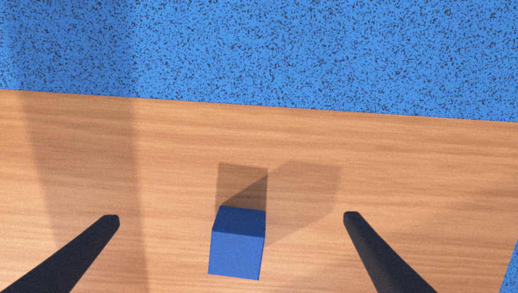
Left or right of the claw is the spot at (35, 163)? Answer: left
what's the forward distance to the block at (237, 243) from the fingertips along the tool axis Answer: 3.9in
Does the end effector need a leftward or rightward shift to align with the spot at (127, 129)? Answer: left
The spot at (311, 206) sits on which side of the fingers, left or right? Answer: right
How far ahead of your fingertips is the spot at (311, 206), counting only the way the gripper faces? Answer: 5.4in
